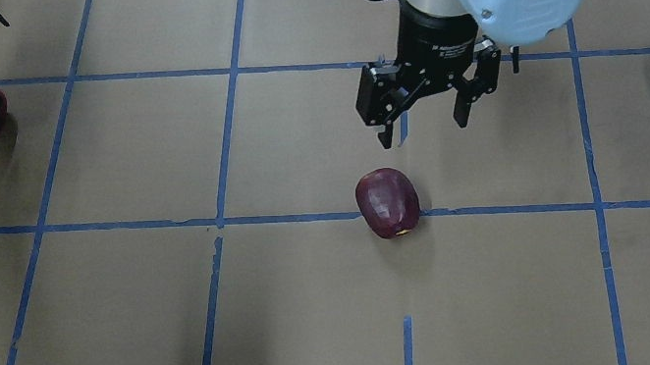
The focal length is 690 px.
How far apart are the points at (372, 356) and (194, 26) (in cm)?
57.6
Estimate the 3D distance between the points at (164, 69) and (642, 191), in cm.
68.8
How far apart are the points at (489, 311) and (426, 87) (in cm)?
29.7
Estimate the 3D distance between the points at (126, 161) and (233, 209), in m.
0.17
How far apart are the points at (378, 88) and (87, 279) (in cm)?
47.2
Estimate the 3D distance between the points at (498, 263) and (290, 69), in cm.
41.3
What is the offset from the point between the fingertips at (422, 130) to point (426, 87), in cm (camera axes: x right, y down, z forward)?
0.0, -3.1, -7.9
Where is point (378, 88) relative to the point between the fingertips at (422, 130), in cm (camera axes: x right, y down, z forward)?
-4.7, -2.7, -9.5
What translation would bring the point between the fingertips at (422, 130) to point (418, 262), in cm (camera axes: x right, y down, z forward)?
0.0, 15.1, 10.2
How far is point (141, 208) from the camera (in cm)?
90.7
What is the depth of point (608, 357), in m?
0.80
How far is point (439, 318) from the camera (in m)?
0.83
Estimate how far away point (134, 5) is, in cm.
105.2
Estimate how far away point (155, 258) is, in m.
0.88
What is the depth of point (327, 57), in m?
0.99
